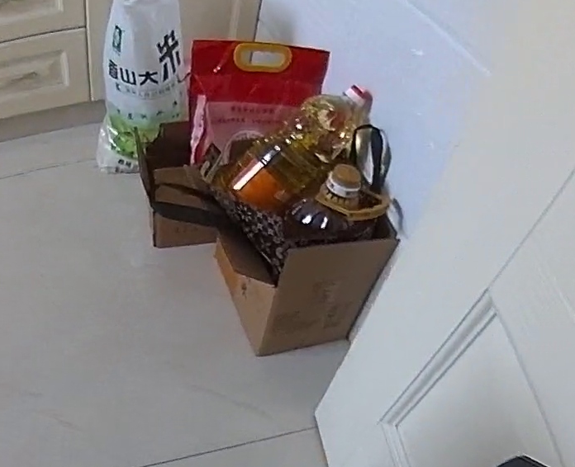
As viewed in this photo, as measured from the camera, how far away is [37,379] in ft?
2.824

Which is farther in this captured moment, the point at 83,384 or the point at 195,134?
the point at 195,134

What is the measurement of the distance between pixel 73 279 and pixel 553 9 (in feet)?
3.217

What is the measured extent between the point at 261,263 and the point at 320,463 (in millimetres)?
365

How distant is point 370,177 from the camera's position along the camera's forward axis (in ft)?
2.761

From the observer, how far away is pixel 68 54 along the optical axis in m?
1.203

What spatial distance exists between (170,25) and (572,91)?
85.8 centimetres

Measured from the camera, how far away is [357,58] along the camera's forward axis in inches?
34.73

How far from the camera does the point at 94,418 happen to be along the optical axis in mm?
828

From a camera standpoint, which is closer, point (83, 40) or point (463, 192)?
point (463, 192)

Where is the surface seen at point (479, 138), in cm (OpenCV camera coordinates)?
(15.8, -8.8, 41.9)

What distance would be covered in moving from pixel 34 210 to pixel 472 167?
1.035 metres

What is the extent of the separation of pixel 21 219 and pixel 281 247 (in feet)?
2.308

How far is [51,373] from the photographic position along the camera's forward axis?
87.5 centimetres

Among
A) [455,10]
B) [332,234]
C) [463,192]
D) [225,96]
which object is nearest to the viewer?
[463,192]

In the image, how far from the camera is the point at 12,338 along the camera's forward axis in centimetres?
90.9

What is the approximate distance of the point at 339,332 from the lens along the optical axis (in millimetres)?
980

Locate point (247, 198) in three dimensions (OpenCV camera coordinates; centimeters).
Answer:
(-6.3, -5.7, 83.6)

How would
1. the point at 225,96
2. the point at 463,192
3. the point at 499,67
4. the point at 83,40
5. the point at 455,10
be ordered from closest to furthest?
the point at 499,67, the point at 463,192, the point at 455,10, the point at 225,96, the point at 83,40

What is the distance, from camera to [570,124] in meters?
0.315

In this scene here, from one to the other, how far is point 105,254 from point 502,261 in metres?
0.888

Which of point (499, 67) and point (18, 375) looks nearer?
point (499, 67)

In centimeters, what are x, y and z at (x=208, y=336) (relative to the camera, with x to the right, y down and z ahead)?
(-15.2, 19.6, 98.6)
